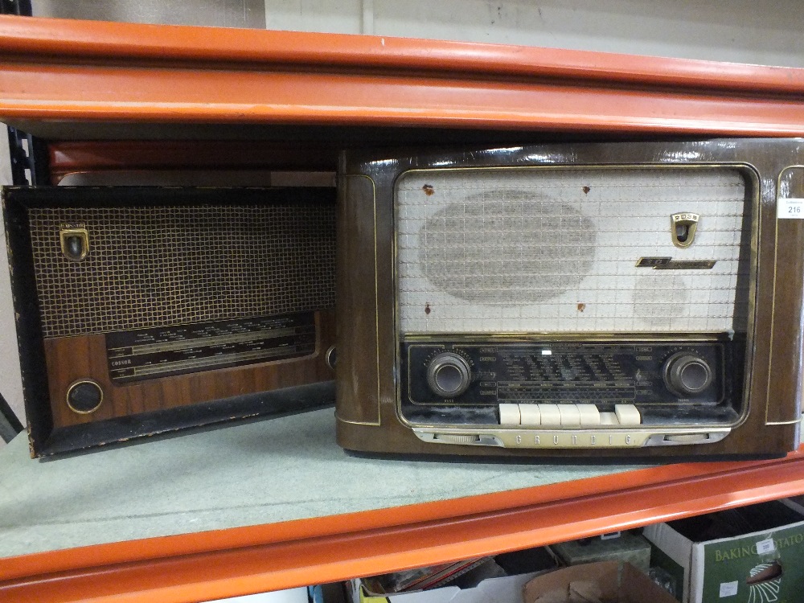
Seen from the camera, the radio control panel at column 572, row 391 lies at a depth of 76.8 centimeters.
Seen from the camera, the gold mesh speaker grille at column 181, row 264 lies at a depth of 82.1 centimeters.
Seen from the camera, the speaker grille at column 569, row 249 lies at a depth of 75.2 centimeters.
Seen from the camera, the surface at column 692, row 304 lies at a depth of 76.3 centimeters.
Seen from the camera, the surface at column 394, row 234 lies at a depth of 73.6 centimeters.
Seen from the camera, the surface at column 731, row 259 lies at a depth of 75.0 centimeters.
